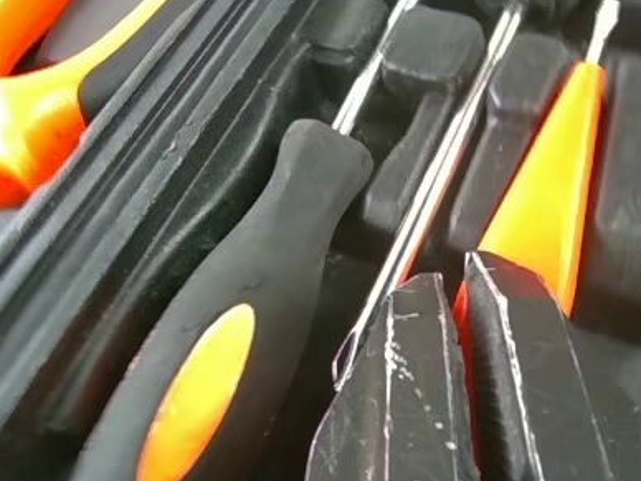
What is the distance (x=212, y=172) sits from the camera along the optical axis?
0.394ft

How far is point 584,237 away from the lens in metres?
0.104

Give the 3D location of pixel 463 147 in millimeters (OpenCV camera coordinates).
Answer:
(27, -17, 121)

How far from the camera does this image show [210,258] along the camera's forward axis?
108 millimetres

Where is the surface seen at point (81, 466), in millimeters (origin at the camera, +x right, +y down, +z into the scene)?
(-34, 32, 95)

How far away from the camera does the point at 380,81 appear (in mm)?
135

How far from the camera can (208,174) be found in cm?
12.0

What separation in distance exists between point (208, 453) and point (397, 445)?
45mm

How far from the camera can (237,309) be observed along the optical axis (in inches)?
4.04

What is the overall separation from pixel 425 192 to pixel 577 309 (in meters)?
0.034

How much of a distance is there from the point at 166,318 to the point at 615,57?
0.097 metres

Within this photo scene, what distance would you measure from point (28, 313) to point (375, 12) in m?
0.090

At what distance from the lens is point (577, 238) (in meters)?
0.102

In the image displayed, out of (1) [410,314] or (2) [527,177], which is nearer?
(1) [410,314]

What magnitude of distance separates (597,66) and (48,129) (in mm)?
105

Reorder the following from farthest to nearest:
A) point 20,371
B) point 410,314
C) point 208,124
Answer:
point 208,124, point 20,371, point 410,314

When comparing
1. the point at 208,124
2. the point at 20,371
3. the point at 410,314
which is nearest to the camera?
the point at 410,314

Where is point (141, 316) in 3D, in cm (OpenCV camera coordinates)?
(-2.9, 1.2, 10.9)

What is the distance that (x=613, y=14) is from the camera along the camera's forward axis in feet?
0.446

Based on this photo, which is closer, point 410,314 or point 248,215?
point 410,314

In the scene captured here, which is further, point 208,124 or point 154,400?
point 208,124

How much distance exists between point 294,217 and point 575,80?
5.9cm

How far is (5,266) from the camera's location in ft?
0.355
